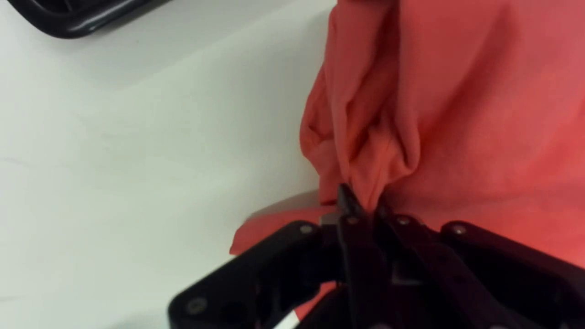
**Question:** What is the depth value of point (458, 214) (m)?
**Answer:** About 0.178 meters.

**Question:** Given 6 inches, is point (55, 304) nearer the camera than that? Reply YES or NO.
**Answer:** NO.

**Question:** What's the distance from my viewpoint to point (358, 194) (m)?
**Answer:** About 0.166 meters.

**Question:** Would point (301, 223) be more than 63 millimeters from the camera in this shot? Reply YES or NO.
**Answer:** YES.

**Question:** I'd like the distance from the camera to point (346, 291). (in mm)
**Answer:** About 88 millimeters.

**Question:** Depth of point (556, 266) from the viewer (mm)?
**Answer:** About 100 millimeters.

